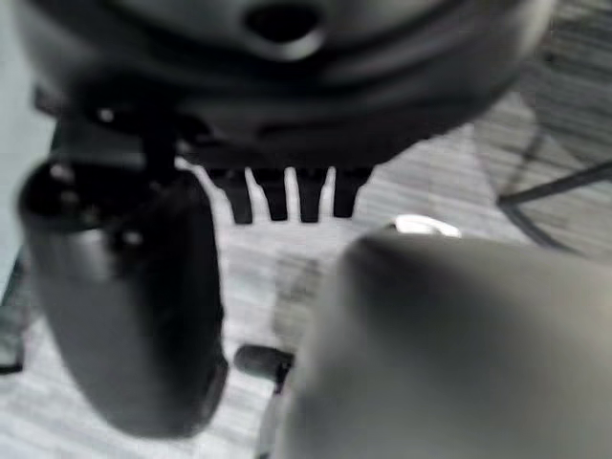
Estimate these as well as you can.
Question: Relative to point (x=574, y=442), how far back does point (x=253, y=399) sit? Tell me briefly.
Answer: Something like 0.485 metres.

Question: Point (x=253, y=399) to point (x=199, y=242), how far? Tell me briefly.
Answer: Around 0.604 metres.

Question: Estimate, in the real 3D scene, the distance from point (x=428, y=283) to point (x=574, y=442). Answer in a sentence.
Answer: They're about 0.071 metres apart.

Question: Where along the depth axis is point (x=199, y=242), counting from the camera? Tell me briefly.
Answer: Around 0.065 metres.

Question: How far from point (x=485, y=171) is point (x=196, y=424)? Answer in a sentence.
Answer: I get 0.650 metres.

